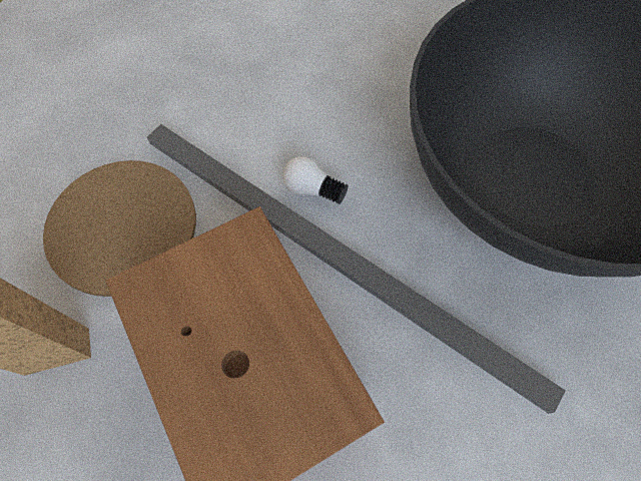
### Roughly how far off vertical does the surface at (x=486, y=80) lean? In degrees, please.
41

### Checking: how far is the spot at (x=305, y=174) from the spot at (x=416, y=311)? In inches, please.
4

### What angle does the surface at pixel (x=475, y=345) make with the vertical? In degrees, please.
90

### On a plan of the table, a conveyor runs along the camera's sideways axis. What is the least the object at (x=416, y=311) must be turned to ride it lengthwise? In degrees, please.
36

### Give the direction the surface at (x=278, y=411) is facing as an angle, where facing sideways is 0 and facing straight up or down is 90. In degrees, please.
90

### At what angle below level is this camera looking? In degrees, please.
66

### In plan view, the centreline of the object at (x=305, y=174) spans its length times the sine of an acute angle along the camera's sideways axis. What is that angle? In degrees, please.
64

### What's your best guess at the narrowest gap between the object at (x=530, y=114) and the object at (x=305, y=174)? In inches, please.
2

